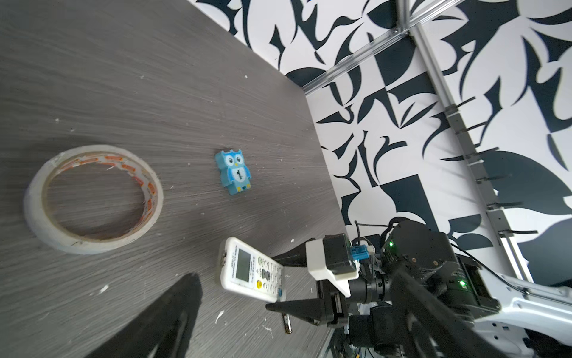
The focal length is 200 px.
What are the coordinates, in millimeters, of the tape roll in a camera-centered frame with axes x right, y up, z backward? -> -180, 13, -203
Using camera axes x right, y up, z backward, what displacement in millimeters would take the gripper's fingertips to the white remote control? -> -49, -58, -132
